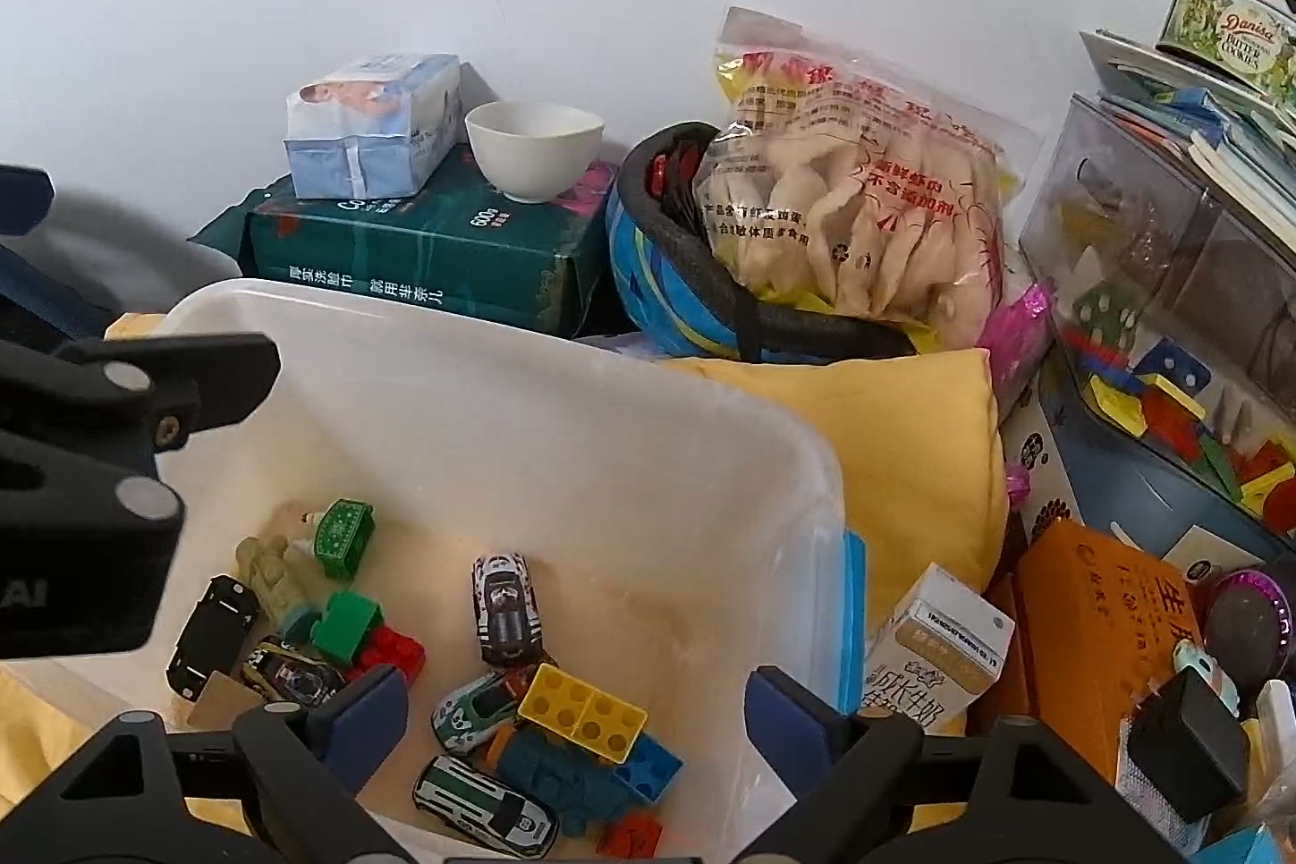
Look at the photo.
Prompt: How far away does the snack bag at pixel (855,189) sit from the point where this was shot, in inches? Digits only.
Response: 13.6

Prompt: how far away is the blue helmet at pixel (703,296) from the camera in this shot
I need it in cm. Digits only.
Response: 39.3

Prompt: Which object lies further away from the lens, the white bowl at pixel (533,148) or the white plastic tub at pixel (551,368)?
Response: white bowl

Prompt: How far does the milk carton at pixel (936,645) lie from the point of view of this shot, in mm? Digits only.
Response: 231

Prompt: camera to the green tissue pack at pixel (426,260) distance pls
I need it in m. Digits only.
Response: 0.424

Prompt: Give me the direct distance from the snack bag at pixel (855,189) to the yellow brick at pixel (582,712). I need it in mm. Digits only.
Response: 335

